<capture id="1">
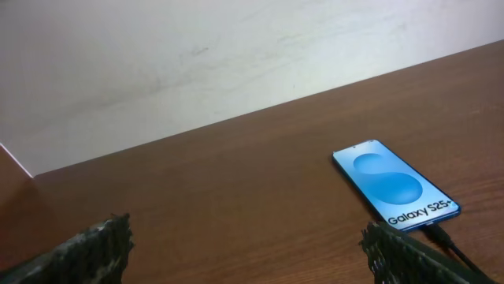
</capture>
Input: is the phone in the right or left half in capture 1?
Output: Right.
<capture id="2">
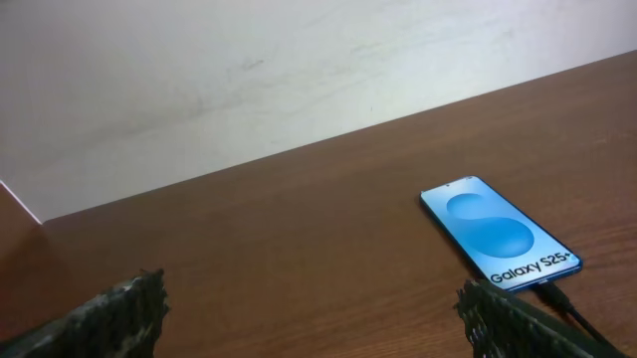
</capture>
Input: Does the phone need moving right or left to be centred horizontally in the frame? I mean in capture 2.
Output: Left.
